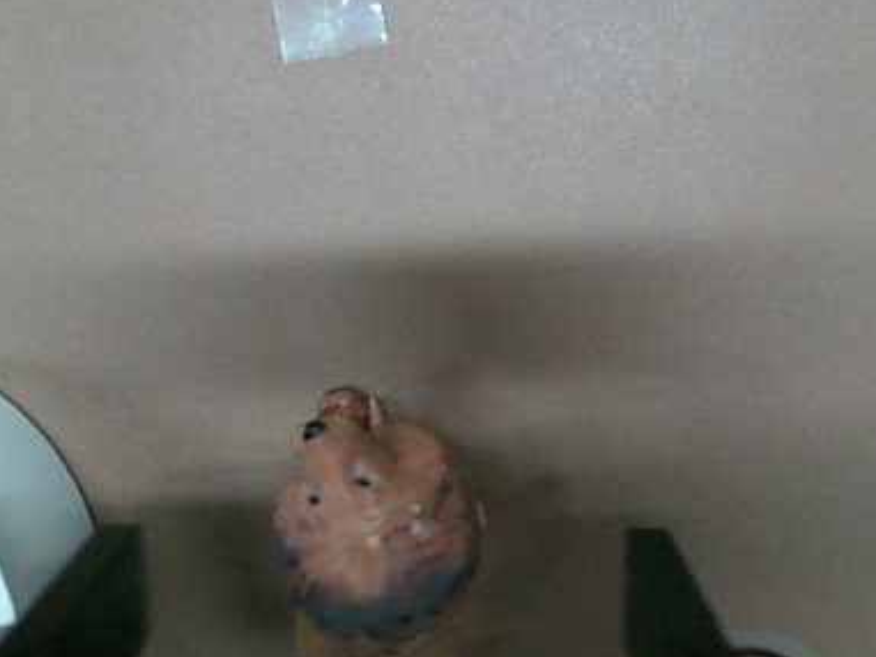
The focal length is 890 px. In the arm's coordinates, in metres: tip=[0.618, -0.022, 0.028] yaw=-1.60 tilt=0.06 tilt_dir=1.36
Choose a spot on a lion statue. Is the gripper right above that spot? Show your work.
Lion statue: at (373, 575)
Where the gripper would land: (385, 553)
Gap right in the image ≈ 0.001 m
Gap up in the image ≈ 0.006 m (as if seen from straight overhead; perspective puts the point's pixel below the landing spot)
Image right, in the arm's axes = (cos(yaw), sin(yaw)) = (cos(-1.60), sin(-1.60)) = (-0.029, -1.000)
Image up, in the arm's axes = (-sin(yaw), cos(yaw)) = (1.000, -0.029)
Move = gap right × image right + gap up × image up = 0.001 × (-0.029, -1.000) + 0.006 × (1.000, -0.029) = (0.006, -0.001) m
Goal = tip + move = (0.618, -0.022) + (0.006, -0.001) = (0.624, -0.023) m
Length of the move = √(0.006² + (-0.001)²) = 0.006 m
Lined up (within 0.02 m)? 0.006 < 0.02, so yes
